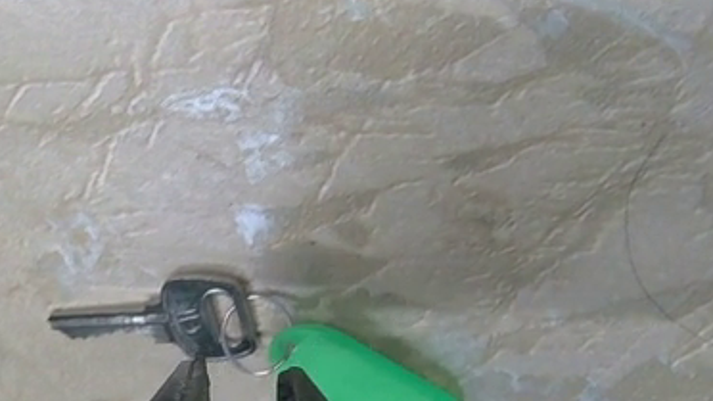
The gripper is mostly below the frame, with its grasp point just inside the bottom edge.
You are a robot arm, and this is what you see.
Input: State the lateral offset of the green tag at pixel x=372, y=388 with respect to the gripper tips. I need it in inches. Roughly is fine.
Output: 1 inch right
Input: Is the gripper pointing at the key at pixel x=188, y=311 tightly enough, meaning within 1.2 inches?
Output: Yes
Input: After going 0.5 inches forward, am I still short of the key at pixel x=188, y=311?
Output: Yes
